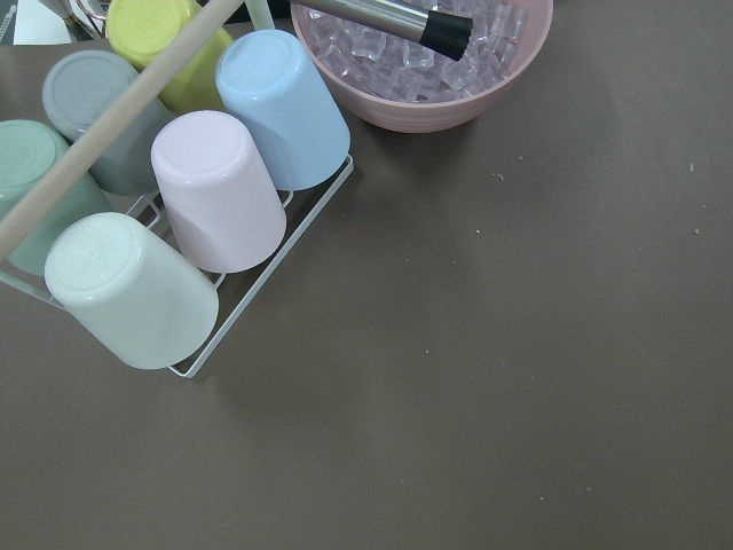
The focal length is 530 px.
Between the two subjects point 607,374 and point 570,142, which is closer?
point 607,374

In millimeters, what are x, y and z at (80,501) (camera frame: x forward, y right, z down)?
(397, -214, 167)

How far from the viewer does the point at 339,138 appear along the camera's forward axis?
368 mm

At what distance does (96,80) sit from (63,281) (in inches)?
4.98

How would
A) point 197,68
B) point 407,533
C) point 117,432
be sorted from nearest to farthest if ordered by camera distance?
point 197,68 < point 407,533 < point 117,432

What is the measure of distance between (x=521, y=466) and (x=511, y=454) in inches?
0.44

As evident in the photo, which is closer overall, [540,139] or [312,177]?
[312,177]

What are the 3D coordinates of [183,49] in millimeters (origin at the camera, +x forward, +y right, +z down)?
(309, -106, -133)

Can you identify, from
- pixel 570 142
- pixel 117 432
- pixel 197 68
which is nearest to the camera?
pixel 197 68

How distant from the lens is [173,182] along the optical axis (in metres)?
0.30

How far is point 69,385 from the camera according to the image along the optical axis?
422 millimetres

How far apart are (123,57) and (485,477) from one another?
37.6 centimetres

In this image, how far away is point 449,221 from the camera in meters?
0.45

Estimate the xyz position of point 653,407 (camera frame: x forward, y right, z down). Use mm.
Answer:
(403, 217, 98)

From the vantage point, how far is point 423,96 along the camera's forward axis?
0.44 metres

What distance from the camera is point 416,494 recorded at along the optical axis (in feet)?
1.28

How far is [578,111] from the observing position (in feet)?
1.57

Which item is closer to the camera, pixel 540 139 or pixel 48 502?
pixel 48 502

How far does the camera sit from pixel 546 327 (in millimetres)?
423

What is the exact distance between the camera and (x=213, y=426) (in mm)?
410

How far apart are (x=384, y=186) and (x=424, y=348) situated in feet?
0.48

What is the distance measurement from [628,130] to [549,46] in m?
0.11

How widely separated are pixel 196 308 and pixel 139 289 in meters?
0.05
